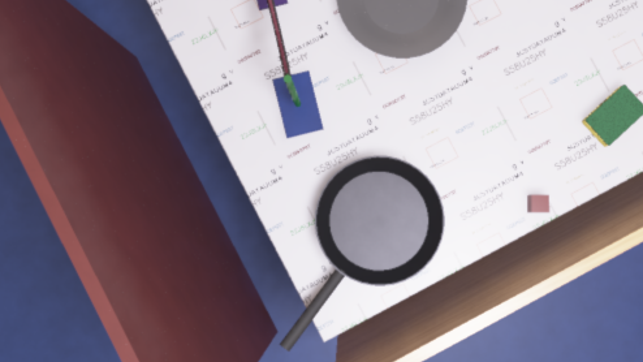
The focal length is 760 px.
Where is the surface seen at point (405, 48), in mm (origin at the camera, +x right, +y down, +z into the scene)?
(161, -251, 1435)

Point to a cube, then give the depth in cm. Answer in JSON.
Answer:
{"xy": [538, 203], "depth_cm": 139.2}

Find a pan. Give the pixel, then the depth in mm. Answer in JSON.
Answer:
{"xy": [374, 228], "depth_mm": 1430}

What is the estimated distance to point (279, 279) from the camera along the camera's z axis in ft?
7.474

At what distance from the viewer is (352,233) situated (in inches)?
56.31

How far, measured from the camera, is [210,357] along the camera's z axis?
1.377m

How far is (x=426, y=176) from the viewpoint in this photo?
54.76 inches

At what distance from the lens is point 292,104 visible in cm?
143.8

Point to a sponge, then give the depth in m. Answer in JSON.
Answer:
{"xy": [615, 115], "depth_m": 1.402}

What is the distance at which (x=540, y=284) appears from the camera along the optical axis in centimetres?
124.3

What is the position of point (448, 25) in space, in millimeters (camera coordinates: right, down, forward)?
(243, -297, 1434)

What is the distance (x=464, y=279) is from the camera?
5.663 ft

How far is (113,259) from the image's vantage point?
1136mm
